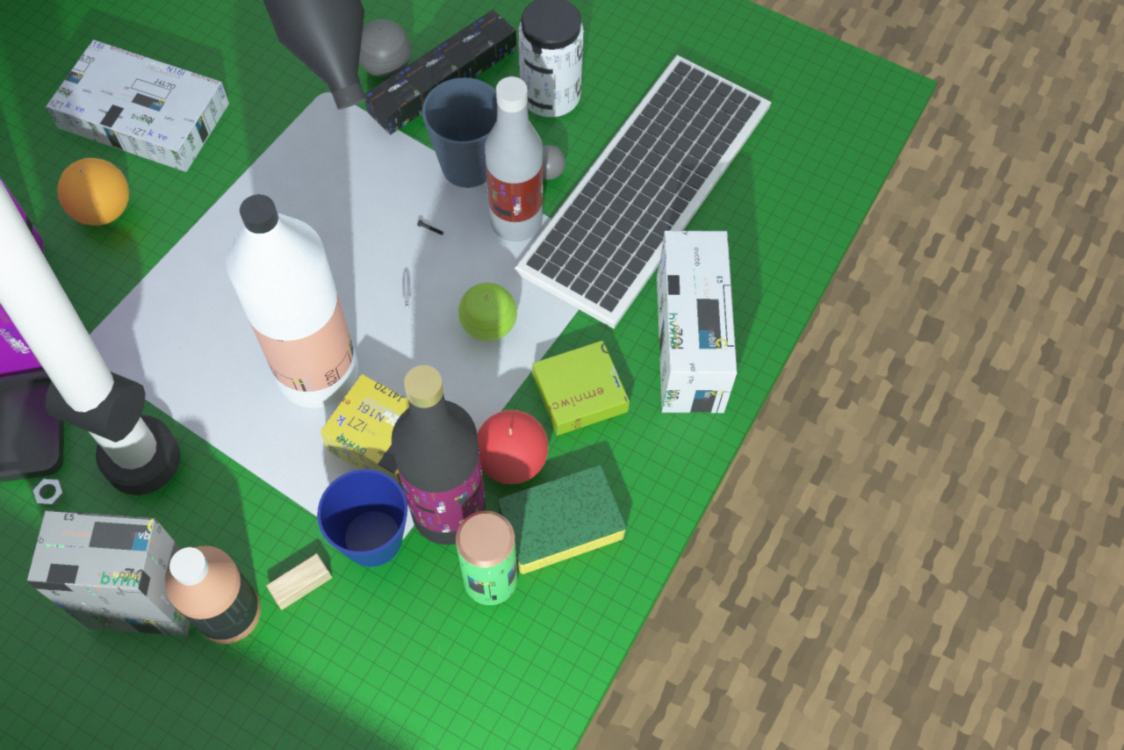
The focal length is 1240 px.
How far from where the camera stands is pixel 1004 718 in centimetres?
194.6

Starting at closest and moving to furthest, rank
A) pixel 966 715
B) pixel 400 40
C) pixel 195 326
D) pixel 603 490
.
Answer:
pixel 603 490, pixel 195 326, pixel 400 40, pixel 966 715

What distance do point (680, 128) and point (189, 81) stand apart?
22.63 inches

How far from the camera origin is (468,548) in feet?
3.62

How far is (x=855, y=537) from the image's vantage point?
207.2 centimetres

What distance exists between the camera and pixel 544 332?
1.35m

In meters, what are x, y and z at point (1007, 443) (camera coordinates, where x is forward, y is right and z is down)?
(2.151, 0.774, 0.118)

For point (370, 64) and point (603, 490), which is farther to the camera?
point (370, 64)

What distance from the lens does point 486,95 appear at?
137.9 centimetres

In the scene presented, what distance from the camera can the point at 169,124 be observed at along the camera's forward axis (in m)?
1.41

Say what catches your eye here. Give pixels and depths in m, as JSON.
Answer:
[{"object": "jar", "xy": [551, 56], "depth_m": 1.374}]

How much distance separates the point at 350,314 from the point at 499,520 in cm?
35.7

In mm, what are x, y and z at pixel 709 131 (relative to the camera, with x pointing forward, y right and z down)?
(1450, 173, -285)

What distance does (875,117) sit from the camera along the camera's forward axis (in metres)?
1.49

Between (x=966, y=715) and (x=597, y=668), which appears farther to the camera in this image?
(x=966, y=715)

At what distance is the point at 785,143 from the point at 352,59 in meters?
0.54

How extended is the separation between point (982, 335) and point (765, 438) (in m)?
0.46

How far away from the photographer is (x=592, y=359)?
1306mm
